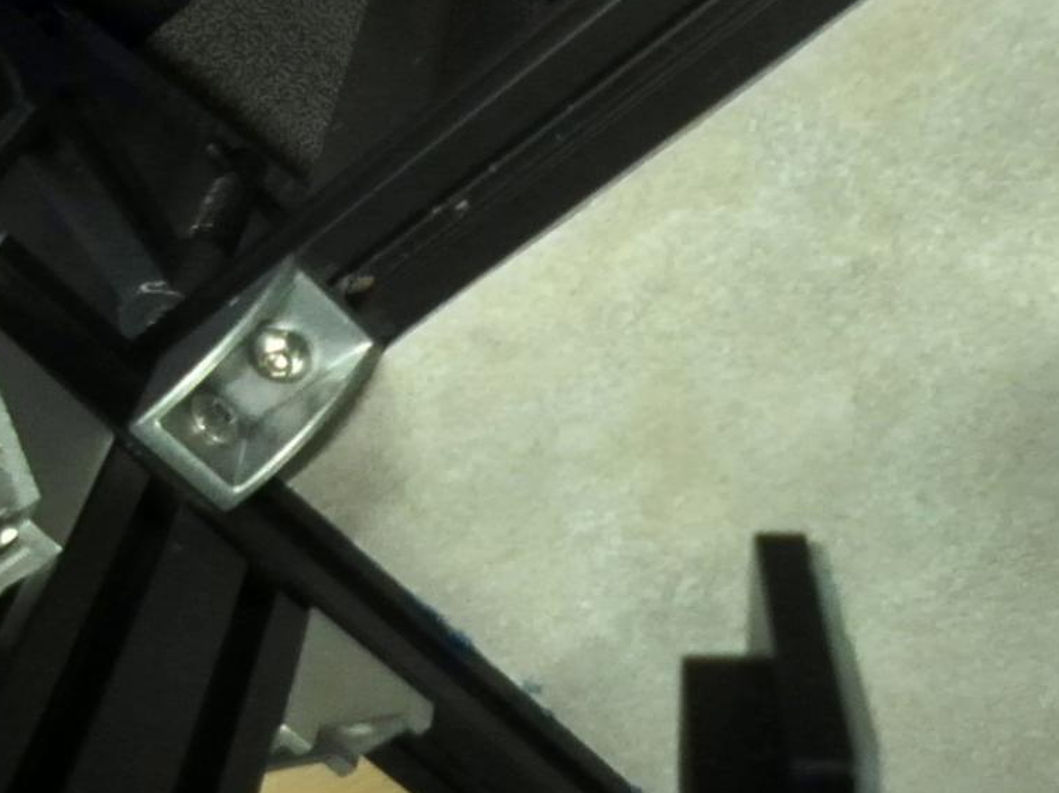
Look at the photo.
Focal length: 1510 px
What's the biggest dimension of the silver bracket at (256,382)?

3.4 centimeters.

